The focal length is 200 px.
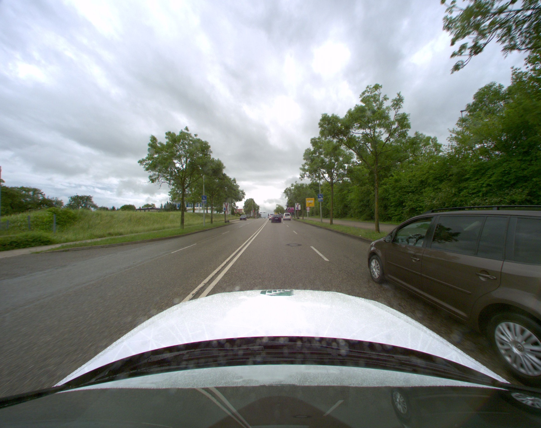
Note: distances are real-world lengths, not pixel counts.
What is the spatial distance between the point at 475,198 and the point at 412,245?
13800 mm

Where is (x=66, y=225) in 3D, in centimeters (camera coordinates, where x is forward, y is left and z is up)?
(1838, 1888, -116)

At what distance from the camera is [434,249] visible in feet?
9.56

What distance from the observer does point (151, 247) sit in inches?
447

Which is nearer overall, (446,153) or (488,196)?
(488,196)

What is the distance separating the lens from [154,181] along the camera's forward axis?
2082 cm

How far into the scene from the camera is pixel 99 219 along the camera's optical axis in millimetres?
20765

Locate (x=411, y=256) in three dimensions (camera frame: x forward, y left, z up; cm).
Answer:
(332, -225, -71)

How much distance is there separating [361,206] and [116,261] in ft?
103

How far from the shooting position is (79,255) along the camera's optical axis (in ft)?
29.8

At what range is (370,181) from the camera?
2806 centimetres

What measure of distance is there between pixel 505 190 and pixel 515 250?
1384 centimetres

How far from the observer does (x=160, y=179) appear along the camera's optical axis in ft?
73.0

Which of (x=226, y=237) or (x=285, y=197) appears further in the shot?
(x=285, y=197)

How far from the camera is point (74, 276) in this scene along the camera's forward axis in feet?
19.0

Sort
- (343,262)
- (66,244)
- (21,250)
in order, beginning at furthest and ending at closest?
(66,244), (21,250), (343,262)

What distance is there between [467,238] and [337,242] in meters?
8.10

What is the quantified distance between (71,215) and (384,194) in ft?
105

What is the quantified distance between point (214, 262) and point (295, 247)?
12.3 feet

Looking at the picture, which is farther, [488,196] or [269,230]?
[269,230]

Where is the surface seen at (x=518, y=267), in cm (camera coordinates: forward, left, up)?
(186, -224, -50)

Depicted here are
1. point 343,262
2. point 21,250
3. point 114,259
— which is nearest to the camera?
point 343,262

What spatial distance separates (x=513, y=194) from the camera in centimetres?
1084
